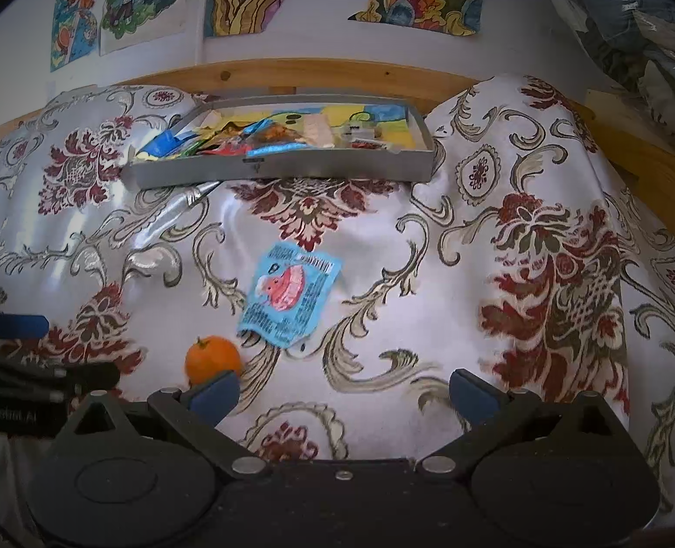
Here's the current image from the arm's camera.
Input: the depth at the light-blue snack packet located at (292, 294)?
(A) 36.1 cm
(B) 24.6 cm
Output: (B) 24.6 cm
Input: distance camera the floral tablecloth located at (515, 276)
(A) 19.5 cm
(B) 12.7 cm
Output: (A) 19.5 cm
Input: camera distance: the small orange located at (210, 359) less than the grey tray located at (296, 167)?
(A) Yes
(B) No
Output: (A) Yes
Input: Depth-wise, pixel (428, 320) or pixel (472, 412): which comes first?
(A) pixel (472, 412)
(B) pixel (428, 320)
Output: (A) pixel (472, 412)
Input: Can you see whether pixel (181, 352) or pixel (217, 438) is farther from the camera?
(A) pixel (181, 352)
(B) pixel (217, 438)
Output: (A) pixel (181, 352)
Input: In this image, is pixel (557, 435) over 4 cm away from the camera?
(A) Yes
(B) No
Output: (A) Yes
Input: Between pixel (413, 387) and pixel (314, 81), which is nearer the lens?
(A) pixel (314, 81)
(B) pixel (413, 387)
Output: (B) pixel (413, 387)
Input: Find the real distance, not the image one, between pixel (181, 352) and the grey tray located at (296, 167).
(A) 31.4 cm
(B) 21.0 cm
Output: (B) 21.0 cm
